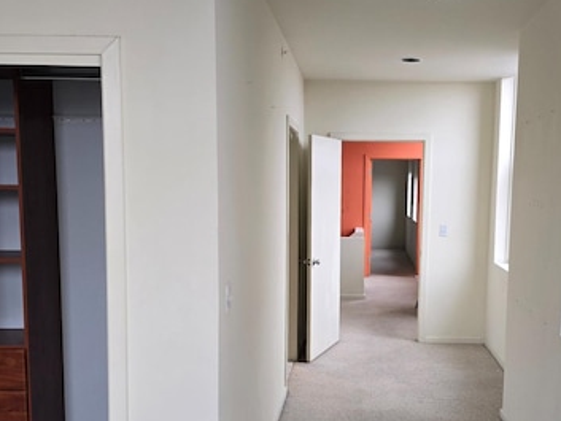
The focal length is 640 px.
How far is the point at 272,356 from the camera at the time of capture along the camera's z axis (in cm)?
383

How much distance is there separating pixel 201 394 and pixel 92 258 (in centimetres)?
105

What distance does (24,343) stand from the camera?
2796 millimetres

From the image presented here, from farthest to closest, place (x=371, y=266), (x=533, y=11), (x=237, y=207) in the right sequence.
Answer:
1. (x=371, y=266)
2. (x=533, y=11)
3. (x=237, y=207)

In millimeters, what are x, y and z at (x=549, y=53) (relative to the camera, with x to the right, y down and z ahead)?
(1375, -805, 3211)

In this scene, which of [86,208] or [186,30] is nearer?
[186,30]

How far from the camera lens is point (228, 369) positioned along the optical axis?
247cm

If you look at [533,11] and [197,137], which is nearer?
[197,137]

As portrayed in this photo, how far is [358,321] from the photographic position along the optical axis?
7046 mm

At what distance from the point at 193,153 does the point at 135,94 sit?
0.27 m

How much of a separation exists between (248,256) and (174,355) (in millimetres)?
772

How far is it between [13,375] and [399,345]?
395 cm

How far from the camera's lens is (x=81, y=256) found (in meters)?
3.04

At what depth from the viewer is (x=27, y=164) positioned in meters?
2.77

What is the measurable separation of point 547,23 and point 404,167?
11.1m

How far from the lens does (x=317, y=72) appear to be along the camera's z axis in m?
5.58

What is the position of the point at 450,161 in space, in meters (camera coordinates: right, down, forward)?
(1.61, -0.46, 5.96)

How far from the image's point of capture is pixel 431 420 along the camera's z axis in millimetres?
4014

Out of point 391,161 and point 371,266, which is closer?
point 371,266

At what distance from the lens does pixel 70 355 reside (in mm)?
3074

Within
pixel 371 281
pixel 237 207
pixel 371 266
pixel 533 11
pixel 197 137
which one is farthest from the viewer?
pixel 371 266

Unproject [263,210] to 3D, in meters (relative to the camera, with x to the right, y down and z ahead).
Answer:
(-0.09, 0.00, 3.41)

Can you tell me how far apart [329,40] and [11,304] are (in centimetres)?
250
